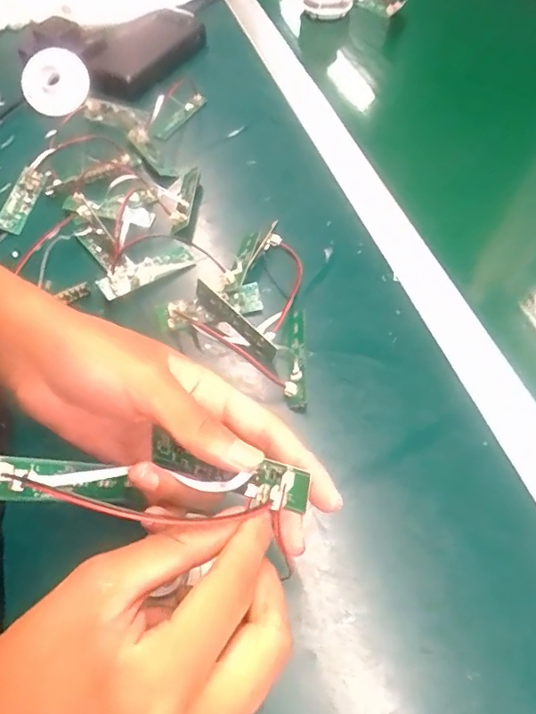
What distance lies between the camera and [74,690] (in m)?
0.152

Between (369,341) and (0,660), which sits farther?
(369,341)

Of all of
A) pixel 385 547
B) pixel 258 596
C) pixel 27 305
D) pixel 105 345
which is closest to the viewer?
pixel 258 596

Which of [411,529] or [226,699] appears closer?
[226,699]

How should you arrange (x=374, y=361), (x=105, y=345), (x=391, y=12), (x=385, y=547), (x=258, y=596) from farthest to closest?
(x=391, y=12)
(x=374, y=361)
(x=385, y=547)
(x=105, y=345)
(x=258, y=596)

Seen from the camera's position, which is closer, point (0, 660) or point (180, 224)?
point (0, 660)

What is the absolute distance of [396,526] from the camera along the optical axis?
0.314m

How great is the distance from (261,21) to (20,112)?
0.997 ft

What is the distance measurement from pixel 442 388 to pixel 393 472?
0.246ft

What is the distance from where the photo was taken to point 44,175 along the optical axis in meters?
0.481

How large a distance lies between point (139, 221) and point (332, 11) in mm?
335

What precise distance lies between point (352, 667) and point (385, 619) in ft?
0.103

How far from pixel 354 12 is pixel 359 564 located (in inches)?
23.13

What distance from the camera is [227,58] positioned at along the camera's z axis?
0.562 m

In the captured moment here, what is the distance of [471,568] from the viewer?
307 mm

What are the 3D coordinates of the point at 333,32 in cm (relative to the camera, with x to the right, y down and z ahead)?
(7.6, -37.5, 58.7)

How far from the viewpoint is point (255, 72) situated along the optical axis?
55.8cm

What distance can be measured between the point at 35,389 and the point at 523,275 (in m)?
1.196

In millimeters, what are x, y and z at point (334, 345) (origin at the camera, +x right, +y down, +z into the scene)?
(51, -8, 388)

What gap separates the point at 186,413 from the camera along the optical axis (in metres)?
0.221

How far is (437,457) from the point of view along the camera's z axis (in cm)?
33.9

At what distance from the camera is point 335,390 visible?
1.205ft

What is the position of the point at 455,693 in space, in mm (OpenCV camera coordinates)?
(99, 179, 269)
